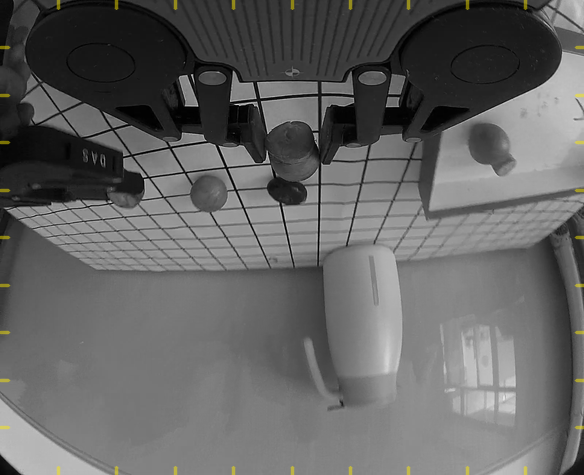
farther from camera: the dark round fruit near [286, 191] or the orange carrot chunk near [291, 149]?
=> The dark round fruit.
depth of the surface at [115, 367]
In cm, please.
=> 47.3 cm.
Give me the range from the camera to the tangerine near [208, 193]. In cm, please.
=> 26.4 cm.
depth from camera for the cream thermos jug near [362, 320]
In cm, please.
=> 38.6 cm.
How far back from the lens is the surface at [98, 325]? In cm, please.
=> 52.1 cm.
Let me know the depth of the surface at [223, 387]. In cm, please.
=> 45.6 cm.
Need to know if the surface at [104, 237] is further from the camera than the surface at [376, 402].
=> Yep.
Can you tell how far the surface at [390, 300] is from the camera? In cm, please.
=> 39.8 cm.
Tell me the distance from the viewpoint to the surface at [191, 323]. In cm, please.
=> 51.8 cm.
